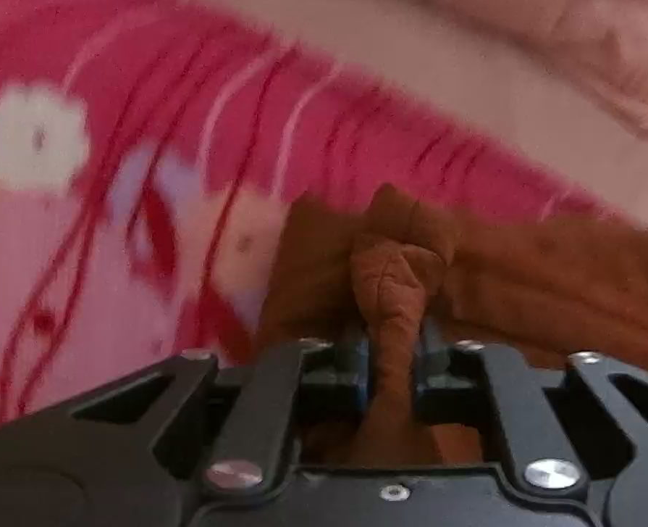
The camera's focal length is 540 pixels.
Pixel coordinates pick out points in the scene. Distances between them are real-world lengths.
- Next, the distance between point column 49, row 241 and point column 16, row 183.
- 27 mm
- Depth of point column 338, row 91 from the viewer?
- 285 mm
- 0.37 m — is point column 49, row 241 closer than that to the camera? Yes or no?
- yes
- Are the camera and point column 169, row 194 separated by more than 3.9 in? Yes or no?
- yes
